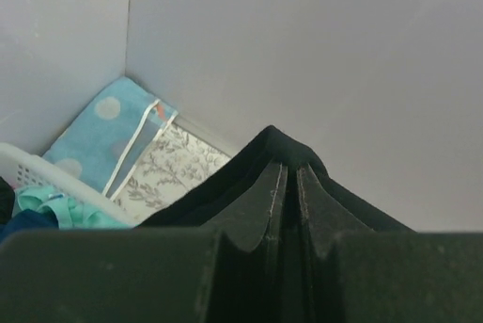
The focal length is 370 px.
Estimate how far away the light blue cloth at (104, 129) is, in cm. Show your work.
Actual size ≈ 12.9 cm
Edge pixels: (82, 112), (139, 157)
Size in pixels = sqrt((139 - 82)^2 + (157 - 112)^2) = 73 px
Depth = focal length * actual size / size in pixels = 370 * 12.9 / 73 = 65.4 cm
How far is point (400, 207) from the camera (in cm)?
68.8
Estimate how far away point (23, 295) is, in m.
0.030
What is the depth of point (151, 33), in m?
0.627
